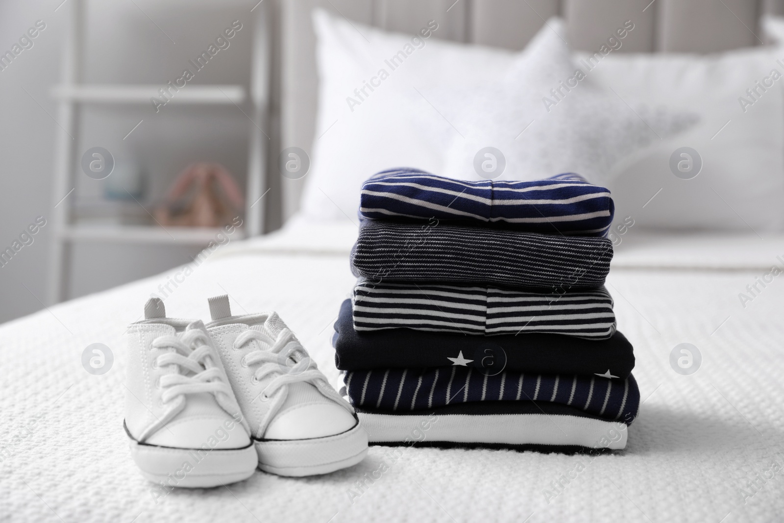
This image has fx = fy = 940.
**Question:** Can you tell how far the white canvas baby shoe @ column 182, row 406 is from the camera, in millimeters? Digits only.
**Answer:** 582

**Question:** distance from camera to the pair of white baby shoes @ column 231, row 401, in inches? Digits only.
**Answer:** 23.4

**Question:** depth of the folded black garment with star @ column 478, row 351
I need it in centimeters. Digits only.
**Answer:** 65.6

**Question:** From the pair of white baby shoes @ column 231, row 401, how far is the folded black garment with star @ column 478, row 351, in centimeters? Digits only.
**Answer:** 17.5

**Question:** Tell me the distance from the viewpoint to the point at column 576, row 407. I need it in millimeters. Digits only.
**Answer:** 661

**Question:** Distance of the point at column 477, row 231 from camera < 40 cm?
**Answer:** no

